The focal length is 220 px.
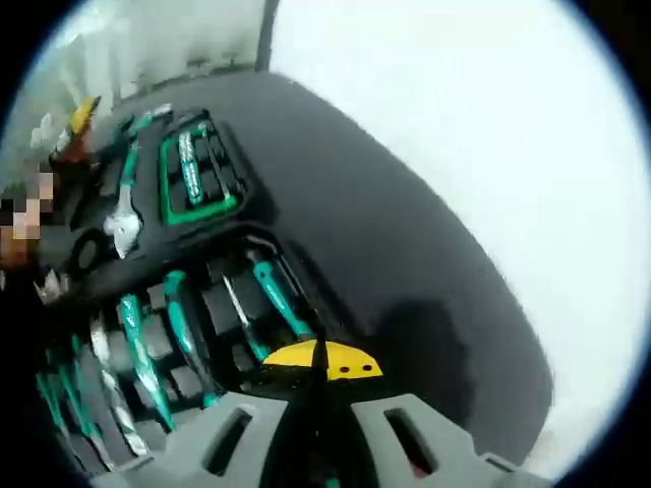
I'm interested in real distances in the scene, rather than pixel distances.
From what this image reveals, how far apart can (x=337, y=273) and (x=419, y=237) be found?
0.113 metres

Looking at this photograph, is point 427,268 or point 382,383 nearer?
point 382,383

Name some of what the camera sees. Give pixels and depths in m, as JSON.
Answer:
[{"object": "white tabletop", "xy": [488, 142], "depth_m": 0.190}]

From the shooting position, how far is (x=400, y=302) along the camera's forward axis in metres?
0.171

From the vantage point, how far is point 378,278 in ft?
0.594

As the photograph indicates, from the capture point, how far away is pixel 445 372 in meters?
0.136

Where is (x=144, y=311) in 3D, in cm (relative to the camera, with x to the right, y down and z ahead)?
(-13.0, 5.0, 11.0)

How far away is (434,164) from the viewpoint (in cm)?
28.1

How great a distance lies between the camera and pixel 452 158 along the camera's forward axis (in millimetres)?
250

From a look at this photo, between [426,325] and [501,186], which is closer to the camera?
[426,325]

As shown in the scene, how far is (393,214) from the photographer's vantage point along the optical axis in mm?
237

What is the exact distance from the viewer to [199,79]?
0.490 metres

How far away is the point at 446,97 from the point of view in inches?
8.32

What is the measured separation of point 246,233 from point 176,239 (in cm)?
6.1

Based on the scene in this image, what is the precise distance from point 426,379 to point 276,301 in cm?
13.4

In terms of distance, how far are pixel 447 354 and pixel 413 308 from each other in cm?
5.5

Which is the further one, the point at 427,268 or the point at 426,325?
the point at 427,268

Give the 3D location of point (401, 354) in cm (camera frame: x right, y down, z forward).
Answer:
(6.1, 8.6, 14.3)
